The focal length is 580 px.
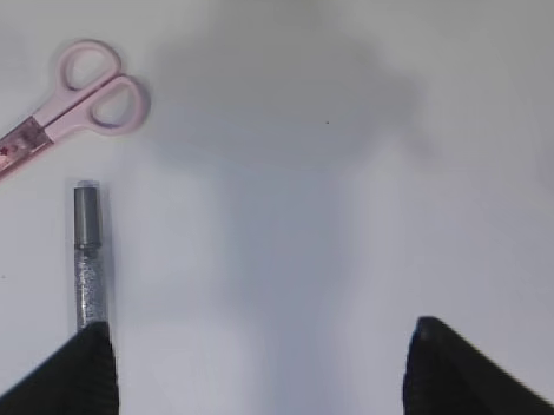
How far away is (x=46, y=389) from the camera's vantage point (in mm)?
88

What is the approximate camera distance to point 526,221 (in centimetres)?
33.8

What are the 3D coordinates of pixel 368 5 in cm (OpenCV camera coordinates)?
(5.1, -11.4, 33.0)

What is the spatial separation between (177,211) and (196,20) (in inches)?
4.16

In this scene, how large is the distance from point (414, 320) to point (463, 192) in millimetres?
78

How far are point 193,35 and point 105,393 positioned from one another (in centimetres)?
24.9

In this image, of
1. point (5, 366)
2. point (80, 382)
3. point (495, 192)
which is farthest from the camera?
point (495, 192)

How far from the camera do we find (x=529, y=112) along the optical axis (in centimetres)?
33.8

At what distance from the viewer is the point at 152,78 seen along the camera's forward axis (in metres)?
0.318

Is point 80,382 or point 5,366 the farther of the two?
point 5,366

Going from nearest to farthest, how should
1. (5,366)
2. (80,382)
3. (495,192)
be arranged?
(80,382) < (5,366) < (495,192)

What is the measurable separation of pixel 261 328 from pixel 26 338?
4.98 inches

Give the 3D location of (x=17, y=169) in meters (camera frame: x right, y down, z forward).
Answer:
(-0.140, -0.021, 0.310)

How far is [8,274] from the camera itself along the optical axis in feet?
1.014

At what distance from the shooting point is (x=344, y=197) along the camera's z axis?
328mm

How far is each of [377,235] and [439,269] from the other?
4.0 cm

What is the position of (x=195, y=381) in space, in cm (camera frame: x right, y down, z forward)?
(-4.5, 9.6, 31.8)

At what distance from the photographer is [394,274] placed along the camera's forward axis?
0.330 m

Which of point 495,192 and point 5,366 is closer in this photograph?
point 5,366

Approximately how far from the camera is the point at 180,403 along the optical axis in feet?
1.041

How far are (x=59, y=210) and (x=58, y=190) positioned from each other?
0.036 feet

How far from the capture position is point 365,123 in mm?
329
